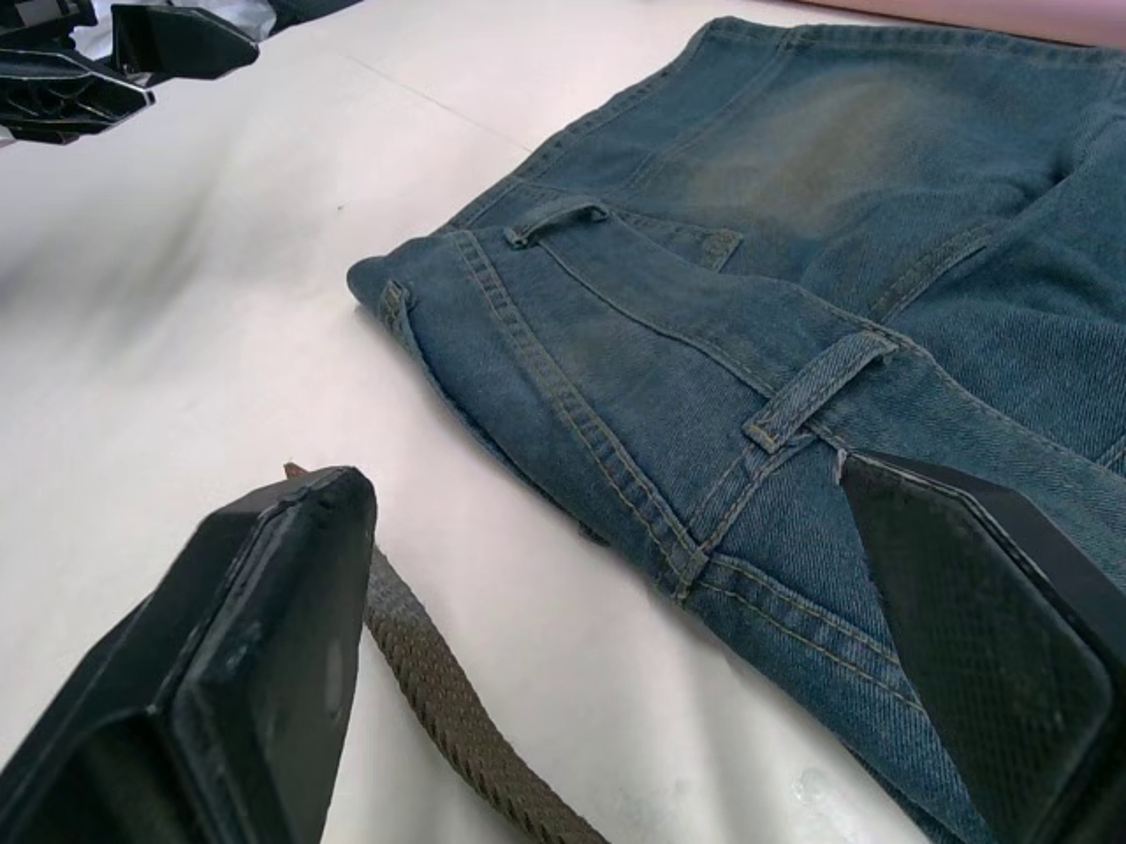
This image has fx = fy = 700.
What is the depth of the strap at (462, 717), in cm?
18.4
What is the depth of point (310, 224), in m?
0.39
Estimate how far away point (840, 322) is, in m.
0.24
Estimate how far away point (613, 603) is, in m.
0.21
